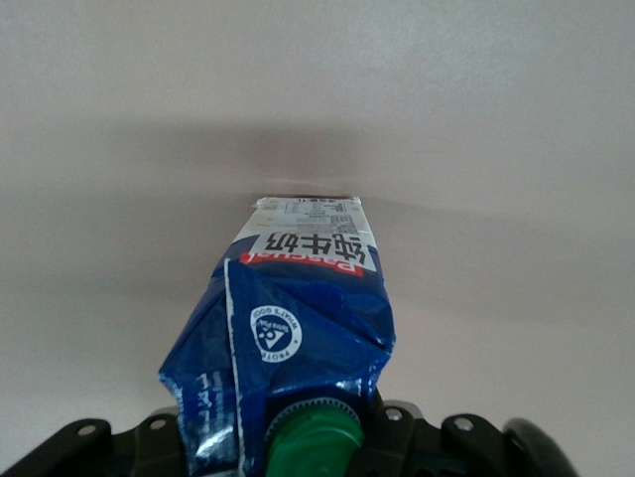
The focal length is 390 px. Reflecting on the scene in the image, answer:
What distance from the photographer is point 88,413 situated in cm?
39.2

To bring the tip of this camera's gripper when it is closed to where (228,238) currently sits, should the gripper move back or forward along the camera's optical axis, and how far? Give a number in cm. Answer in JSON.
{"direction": "forward", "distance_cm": 15.2}

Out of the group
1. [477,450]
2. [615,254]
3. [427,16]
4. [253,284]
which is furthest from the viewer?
[615,254]

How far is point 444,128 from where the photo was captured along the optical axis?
0.28m

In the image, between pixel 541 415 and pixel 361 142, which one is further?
pixel 541 415

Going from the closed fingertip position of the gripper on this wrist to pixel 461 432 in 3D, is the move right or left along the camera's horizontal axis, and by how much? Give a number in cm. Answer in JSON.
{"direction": "right", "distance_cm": 4.9}

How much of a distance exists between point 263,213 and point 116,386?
0.27 metres

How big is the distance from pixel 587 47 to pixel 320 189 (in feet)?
0.67

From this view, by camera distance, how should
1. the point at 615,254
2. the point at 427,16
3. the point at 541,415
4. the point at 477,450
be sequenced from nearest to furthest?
the point at 477,450 → the point at 427,16 → the point at 615,254 → the point at 541,415

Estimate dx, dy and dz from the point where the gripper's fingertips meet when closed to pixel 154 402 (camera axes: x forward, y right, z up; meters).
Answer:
(0.218, -0.155, -0.103)

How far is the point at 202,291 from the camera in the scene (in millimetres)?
334

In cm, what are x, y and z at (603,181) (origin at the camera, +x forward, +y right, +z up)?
(28.7, 21.4, 4.4)

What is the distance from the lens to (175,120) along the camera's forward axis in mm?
284

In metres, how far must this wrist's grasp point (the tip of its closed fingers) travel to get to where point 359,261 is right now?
0.06

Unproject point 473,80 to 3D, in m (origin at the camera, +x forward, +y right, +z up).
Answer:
(0.266, 0.107, 0.111)

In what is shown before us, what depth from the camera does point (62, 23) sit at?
264mm

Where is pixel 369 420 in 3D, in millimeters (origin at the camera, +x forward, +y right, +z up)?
(112, 15, -53)

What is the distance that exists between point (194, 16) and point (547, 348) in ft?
1.28

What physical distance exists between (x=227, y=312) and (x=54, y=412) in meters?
0.40

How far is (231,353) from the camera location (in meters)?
0.11

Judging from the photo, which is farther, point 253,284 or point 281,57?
point 281,57

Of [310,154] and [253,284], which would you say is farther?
[310,154]

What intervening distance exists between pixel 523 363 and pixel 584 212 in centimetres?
14.5

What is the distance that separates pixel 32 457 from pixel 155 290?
24.9 centimetres

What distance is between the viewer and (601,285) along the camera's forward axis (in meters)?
0.32

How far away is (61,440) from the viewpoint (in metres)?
0.10

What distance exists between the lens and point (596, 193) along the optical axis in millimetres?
290
